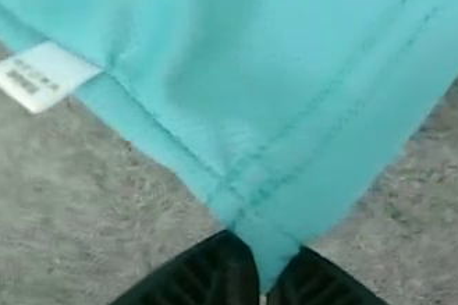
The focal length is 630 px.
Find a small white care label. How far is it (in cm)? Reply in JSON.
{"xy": [43, 77], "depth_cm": 14.5}
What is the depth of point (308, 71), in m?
0.141
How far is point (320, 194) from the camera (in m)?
0.143
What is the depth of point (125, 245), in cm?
18.9
